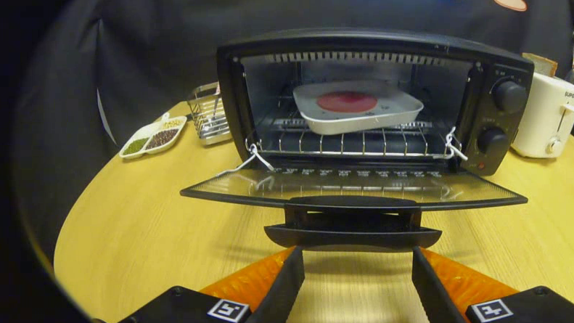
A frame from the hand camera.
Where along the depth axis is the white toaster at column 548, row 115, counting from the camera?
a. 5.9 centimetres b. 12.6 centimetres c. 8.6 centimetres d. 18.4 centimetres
d
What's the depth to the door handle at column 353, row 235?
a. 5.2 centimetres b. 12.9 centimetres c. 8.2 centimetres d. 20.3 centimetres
b
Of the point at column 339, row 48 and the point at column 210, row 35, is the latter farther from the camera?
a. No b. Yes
b
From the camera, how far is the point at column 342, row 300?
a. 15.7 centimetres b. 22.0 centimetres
a
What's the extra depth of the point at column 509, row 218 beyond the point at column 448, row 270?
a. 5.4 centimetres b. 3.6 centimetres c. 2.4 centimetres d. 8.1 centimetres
d
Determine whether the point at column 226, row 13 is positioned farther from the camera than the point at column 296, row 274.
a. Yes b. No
a
